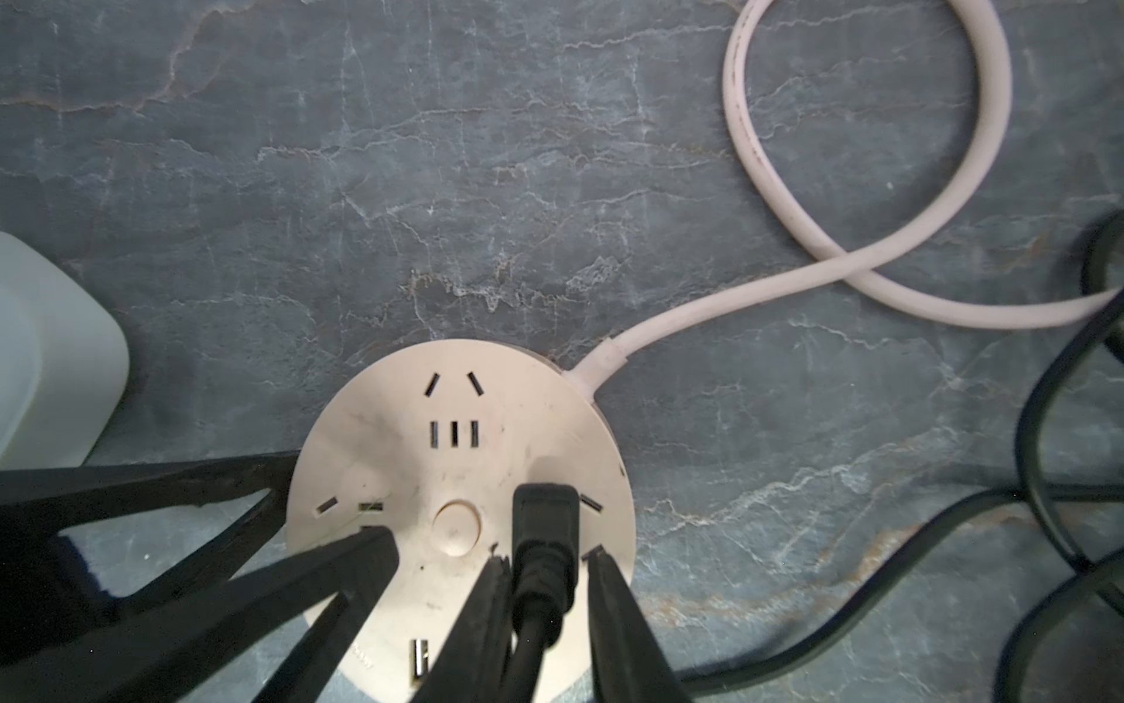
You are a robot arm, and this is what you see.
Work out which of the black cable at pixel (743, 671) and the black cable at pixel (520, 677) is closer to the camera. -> The black cable at pixel (520, 677) is closer to the camera.
